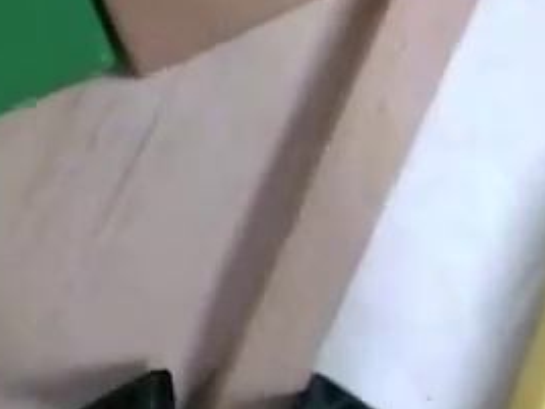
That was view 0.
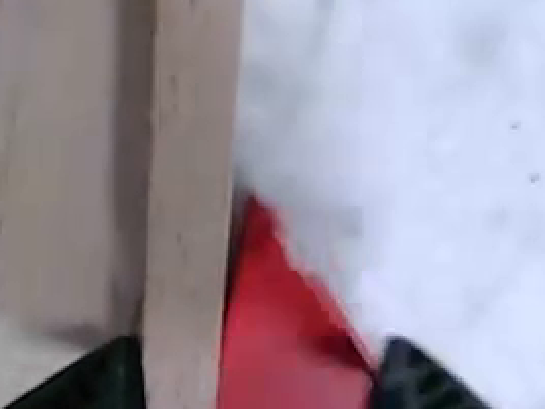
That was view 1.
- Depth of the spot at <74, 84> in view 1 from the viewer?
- 4.9 inches
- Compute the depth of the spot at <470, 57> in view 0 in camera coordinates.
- 4.8 inches
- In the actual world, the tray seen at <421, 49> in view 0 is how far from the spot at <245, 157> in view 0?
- 1.0 inches
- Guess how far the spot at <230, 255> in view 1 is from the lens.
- 5.2 inches
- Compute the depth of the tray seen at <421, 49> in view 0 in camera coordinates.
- 4.5 inches
